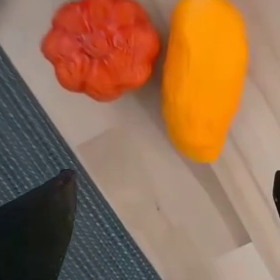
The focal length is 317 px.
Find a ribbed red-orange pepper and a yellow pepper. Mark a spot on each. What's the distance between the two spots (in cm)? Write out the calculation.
Ribbed red-orange pepper: at (99, 43), depth ≈ 19.9 cm
Yellow pepper: at (204, 71), depth ≈ 20.6 cm
Offset in the image plane ≈ 6.9 cm
Depth offset = 20.6 − 19.9 = 0.7 cm
Distance = √(offset in the image plane² + depth offset²) = √(6.9² + 0.7²) = 6.9 cm
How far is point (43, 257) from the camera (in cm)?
7.8
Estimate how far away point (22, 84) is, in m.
0.26
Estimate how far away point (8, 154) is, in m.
0.28
